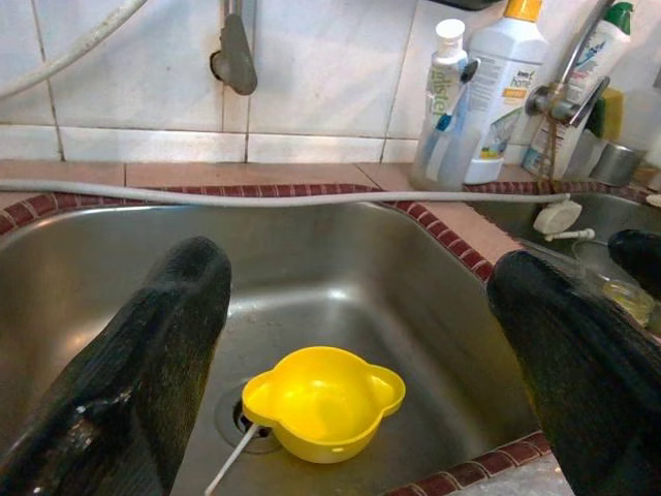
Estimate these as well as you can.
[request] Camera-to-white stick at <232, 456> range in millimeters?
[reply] 356 mm.
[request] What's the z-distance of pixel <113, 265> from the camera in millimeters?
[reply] 407 mm.
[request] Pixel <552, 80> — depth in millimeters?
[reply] 628 mm.
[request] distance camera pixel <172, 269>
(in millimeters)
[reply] 81 mm.
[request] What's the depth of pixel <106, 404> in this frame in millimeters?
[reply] 54 mm.
